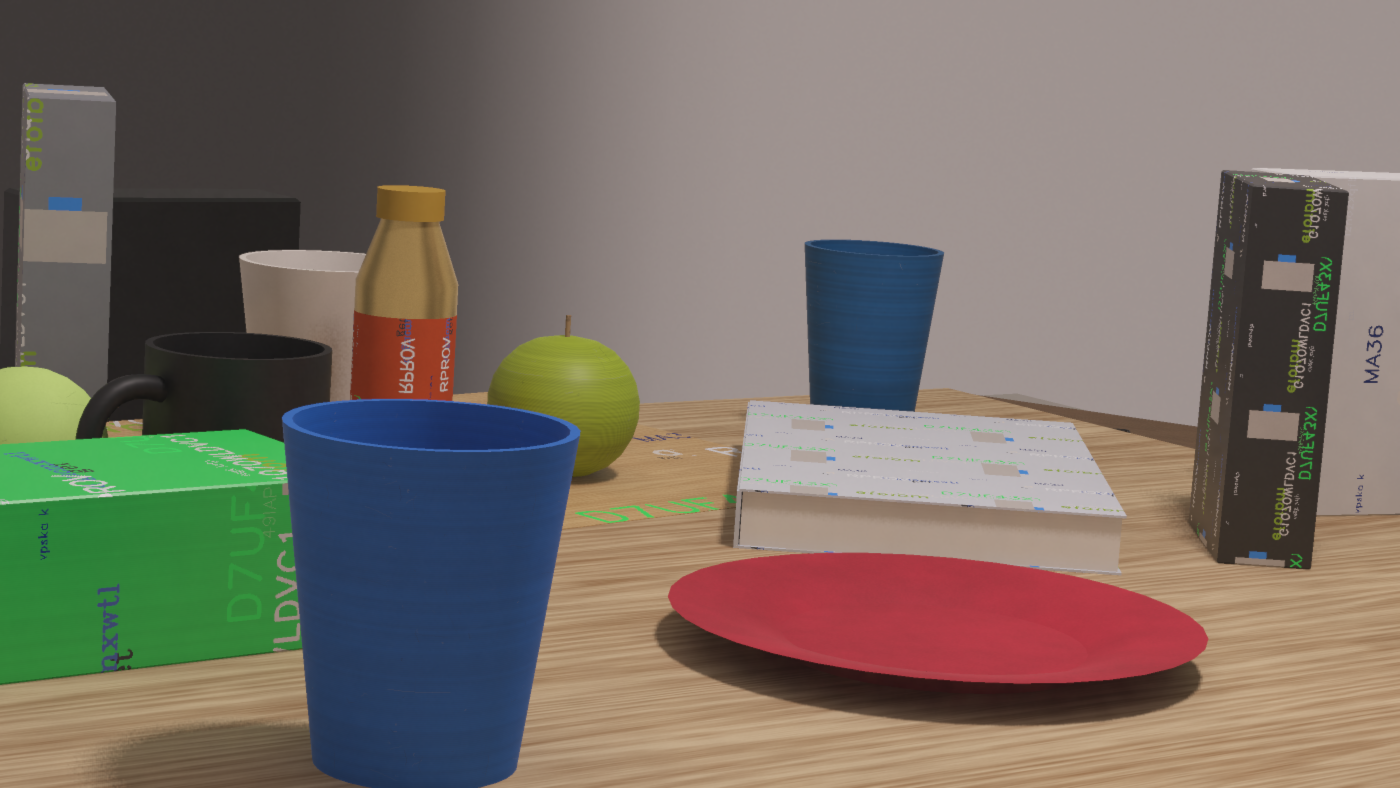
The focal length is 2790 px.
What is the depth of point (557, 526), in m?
0.824
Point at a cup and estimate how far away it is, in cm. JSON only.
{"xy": [423, 581], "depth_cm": 79.8}
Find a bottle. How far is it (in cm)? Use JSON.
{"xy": [405, 302], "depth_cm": 122.0}
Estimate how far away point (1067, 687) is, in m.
0.986
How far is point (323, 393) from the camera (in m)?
1.110
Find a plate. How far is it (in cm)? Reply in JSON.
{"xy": [937, 621], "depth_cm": 105.5}
